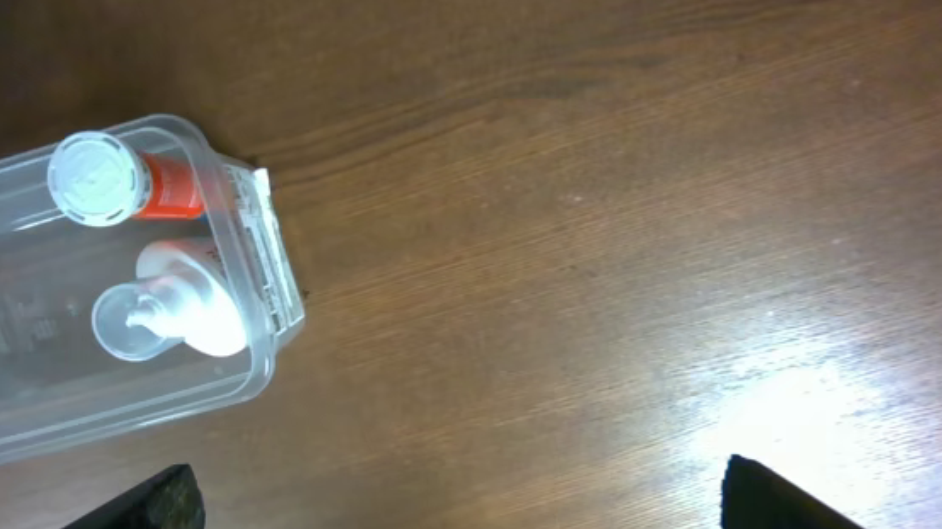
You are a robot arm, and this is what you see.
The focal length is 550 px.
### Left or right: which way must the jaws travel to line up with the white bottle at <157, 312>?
Left.

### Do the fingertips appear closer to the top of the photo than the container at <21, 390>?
No.

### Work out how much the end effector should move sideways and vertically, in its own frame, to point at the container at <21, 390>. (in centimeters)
28.5 centimeters to the left / 14.2 centimeters down.

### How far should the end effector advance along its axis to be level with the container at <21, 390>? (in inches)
Around 9.3 inches.

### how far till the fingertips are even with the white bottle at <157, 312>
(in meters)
Around 0.117 meters.

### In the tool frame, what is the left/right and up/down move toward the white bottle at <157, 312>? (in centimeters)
11.0 centimeters to the left / 2.3 centimeters down.

